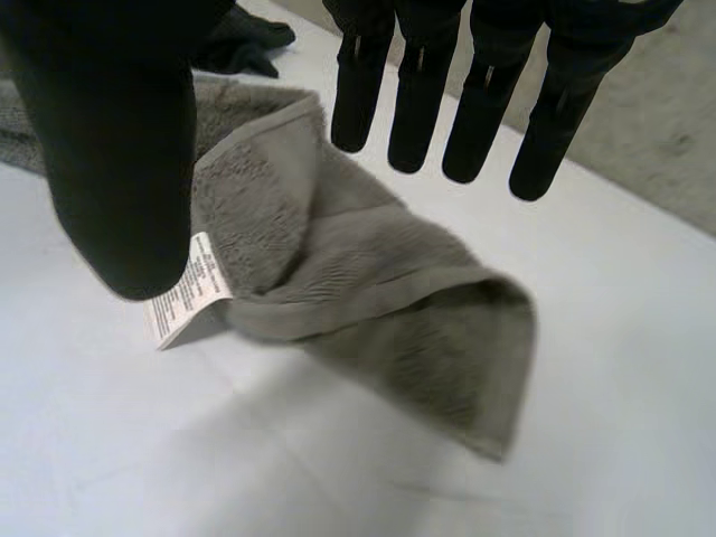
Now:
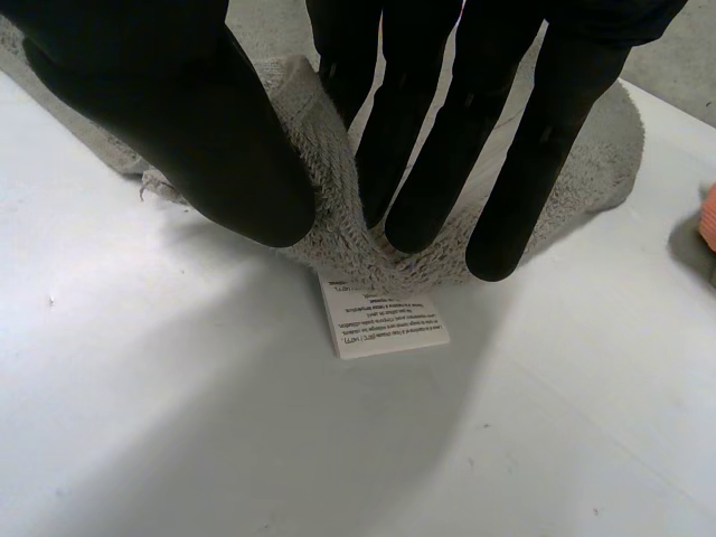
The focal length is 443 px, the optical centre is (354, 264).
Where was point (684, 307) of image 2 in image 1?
out of view
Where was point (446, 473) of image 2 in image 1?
out of view
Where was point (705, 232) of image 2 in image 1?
out of view
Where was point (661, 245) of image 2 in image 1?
out of view
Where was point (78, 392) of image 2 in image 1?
out of view
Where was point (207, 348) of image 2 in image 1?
out of view
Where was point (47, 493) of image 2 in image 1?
out of view
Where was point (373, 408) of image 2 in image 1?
out of view
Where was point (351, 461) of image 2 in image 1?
out of view
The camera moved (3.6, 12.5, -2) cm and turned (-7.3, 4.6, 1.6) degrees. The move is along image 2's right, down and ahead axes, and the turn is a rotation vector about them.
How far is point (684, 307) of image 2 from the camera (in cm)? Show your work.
In image 1: out of view, so can't triangulate
Depth by eye ≈ 22.1 cm
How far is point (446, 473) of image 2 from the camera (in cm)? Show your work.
In image 1: out of view, so can't triangulate
Depth by eye ≈ 12.6 cm
